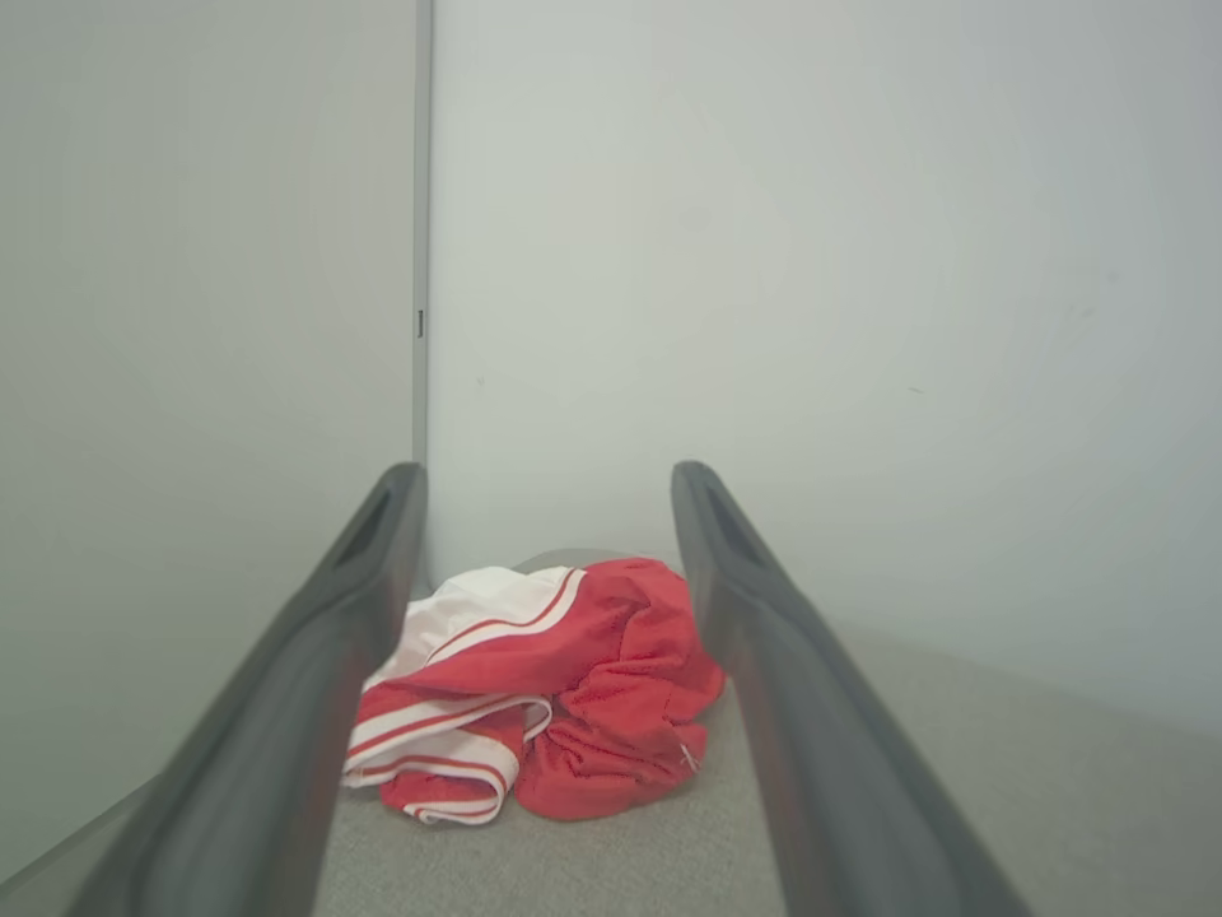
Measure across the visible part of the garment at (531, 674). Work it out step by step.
Physical size ≈ 13.9 cm
Opposite edges: (524, 574), (541, 815)
Apparent size = √((541 − 524)² + (815 − 574)²) = 242 px
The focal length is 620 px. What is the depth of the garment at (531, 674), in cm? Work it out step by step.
Depth = focal length × physical size / apparent size = 620 × 13.9 / 242 = 35.6 cm
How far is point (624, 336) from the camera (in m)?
0.739
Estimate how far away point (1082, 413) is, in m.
0.529
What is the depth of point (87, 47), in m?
0.467
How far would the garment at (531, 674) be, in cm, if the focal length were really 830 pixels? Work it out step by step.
Depth = focal length × physical size / apparent size = 830 × 13.9 / 242 = 47.7 cm
